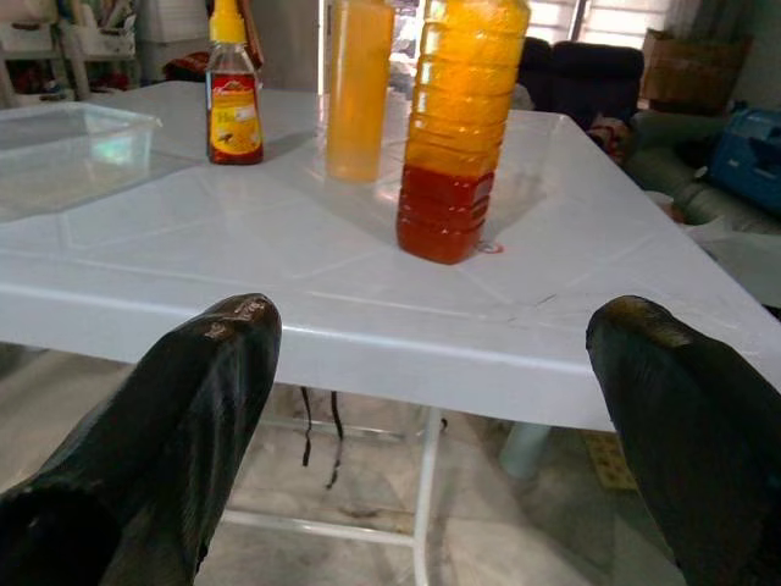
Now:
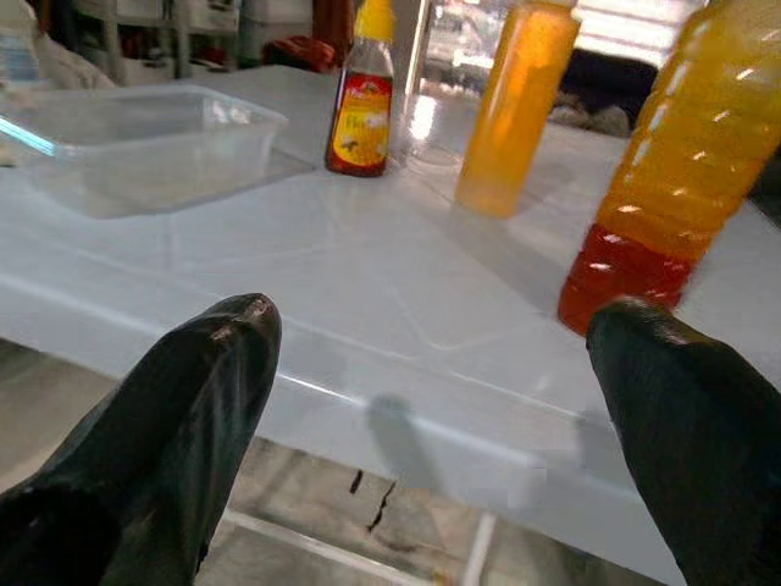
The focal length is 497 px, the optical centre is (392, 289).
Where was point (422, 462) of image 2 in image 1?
hidden
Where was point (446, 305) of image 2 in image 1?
[305, 248]
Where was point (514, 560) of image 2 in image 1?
[468, 505]
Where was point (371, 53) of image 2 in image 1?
[229, 55]
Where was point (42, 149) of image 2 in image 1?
out of view
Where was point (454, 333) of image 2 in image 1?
[308, 265]
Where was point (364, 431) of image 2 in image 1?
hidden
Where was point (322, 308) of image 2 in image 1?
[198, 262]
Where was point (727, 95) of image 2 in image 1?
[460, 51]
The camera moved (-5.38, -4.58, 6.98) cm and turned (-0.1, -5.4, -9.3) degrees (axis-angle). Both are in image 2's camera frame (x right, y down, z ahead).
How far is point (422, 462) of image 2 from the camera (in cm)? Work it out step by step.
Match in image 1: hidden, so can't triangulate
Estimated depth ≈ 20.0 cm
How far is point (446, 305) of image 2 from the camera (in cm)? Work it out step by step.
Match in image 1: (305, 248)
Lens distortion: small
Corrected for the turn = (305, 248) rotated by (0.1, 5.4, 9.3) degrees = (360, 238)
Disparity in x = 360 − 446 = -86 px
Pixels from centre = 360 − 392 = -32 px
Depth = (focal length × move right − pixels from centre × move ahead) / disparity = (497 × (-5.38) − (-32) × 6.98) / (-86) = (-2673.86 − (-223.36)) / (-86) = -2450.5 / (-86) = 28.5 cm
